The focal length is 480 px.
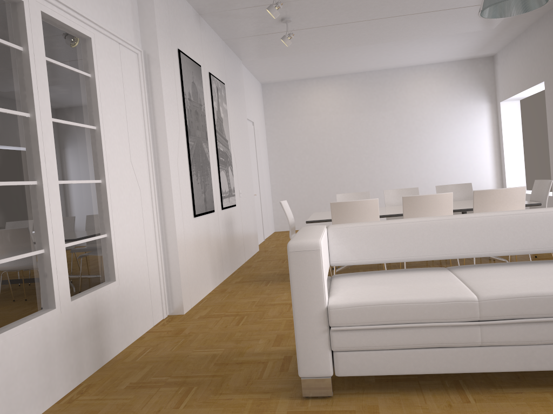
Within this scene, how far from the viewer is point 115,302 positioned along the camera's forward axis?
3594 mm

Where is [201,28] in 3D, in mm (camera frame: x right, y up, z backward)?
(-934, 2111, -5980)

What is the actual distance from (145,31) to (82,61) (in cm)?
113

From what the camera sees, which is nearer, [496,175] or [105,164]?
[105,164]

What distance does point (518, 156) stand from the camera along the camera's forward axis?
33.8 feet

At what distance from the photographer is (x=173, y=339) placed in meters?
3.81

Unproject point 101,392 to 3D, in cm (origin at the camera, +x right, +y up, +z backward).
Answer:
(-106, -118, -289)

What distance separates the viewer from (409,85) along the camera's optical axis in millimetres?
10786

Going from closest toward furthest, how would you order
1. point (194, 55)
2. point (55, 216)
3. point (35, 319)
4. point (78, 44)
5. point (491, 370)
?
point (491, 370) → point (35, 319) → point (55, 216) → point (78, 44) → point (194, 55)

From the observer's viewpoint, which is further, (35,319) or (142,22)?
(142,22)

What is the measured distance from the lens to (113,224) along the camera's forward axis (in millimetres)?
3671

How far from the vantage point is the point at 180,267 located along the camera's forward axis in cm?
455

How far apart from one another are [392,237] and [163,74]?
2741 mm

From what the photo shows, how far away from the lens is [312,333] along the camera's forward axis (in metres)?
2.52

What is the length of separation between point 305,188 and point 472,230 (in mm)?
8263

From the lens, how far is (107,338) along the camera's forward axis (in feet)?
11.3

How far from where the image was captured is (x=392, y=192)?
6666 mm

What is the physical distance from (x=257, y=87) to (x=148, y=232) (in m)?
7.07

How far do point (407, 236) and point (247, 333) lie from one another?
154 cm

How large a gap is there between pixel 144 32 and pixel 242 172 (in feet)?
11.3

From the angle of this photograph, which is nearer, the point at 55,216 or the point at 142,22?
the point at 55,216

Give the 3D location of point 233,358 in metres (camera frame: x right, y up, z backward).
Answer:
(-0.29, -1.10, -3.27)

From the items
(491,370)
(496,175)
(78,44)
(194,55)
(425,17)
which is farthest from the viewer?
(496,175)
